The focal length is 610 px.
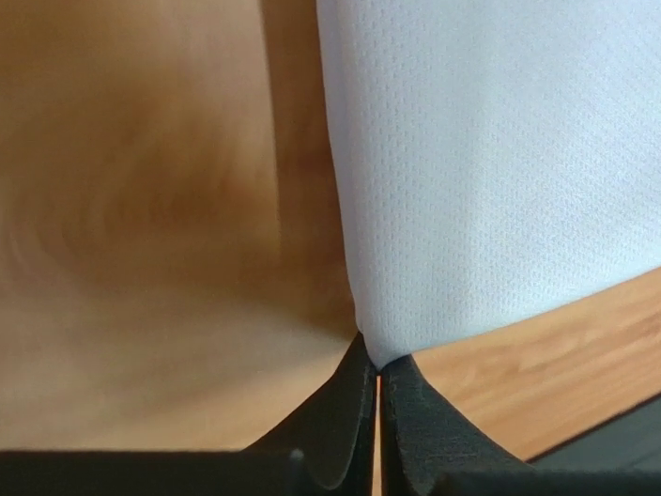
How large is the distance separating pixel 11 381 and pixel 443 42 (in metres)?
0.101

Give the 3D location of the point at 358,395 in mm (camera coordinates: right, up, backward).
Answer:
(5, -24, -100)

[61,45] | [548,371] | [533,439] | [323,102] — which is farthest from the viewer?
[533,439]

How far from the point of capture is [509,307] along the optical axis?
15.5 centimetres

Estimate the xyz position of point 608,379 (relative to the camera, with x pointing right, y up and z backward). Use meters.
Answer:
(0.115, -0.054, -0.240)

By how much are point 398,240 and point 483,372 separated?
0.270ft

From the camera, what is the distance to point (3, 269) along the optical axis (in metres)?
0.103

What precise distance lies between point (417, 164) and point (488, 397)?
0.369 feet

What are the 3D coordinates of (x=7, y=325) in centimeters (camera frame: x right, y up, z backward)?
(-5.5, -1.3, -10.9)

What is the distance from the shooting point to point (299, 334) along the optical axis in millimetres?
143

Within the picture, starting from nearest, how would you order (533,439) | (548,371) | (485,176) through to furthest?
(485,176) → (548,371) → (533,439)

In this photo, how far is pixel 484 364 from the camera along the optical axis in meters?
0.187

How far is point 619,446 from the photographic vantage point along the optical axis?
29.0 centimetres

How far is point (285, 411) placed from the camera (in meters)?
0.158

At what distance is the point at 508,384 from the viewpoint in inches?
8.00

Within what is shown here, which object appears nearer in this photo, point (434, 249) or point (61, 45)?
point (61, 45)

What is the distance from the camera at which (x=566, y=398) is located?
0.232 meters

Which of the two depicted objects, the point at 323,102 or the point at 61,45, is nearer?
the point at 61,45

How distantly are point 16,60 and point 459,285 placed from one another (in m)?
0.098

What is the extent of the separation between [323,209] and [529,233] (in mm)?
54

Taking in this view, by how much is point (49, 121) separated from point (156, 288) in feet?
0.123

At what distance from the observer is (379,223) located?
0.124m

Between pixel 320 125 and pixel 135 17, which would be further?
pixel 320 125
